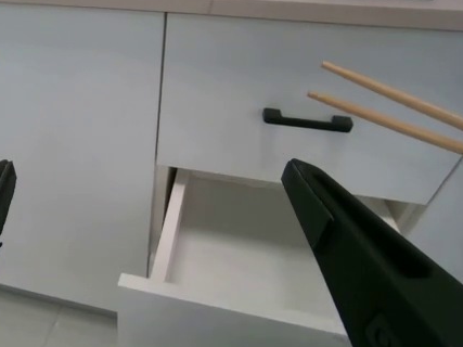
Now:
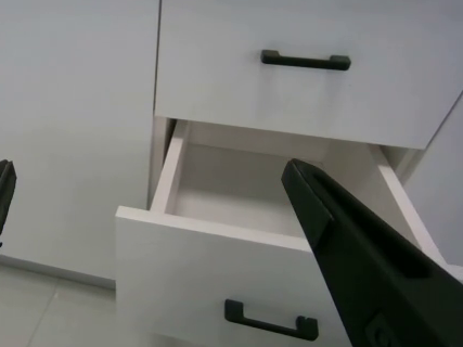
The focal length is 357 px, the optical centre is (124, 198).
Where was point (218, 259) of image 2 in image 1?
[220, 332]
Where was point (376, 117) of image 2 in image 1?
[378, 175]
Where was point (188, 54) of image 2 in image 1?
[190, 111]
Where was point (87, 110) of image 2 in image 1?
[89, 157]
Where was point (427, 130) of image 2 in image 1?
[428, 189]
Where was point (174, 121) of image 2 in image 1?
[174, 170]
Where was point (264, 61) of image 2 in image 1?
[266, 120]
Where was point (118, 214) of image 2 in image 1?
[121, 282]
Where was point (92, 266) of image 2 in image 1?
[93, 298]
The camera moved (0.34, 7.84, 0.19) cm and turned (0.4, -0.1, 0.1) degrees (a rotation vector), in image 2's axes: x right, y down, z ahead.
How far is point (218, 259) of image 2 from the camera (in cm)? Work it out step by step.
Match in image 1: (220, 332)
Lens distortion: small
With the camera's turn undone = (220, 332) rotated by (-0.4, 0.1, -0.1) degrees = (221, 335)
Shift in y = 335 - 259 = 76 px
Pixels from centre = 335 - 198 = 137 px
Depth = (focal length * move down - pixels from centre * move ahead) / shift = (357 * 7.84 - 137 * 0.19) / 76 = (2798.88 - 26.03) / 76 = 2772.85 / 76 = 36.5 cm
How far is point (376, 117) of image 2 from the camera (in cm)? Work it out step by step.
Match in image 1: (378, 175)
Lens distortion: small
With the camera's turn undone = (378, 175) rotated by (-0.4, 0.1, -0.1) degrees = (379, 177)
Shift in y = 177 - 117 = 60 px
Pixels from centre = 177 - 198 = -21 px
Depth = (focal length * move down - pixels from centre * move ahead) / shift = (357 * 7.84 - (-21) * 0.19) / 60 = (2798.88 - (-3.99)) / 60 = 2802.87 / 60 = 46.7 cm
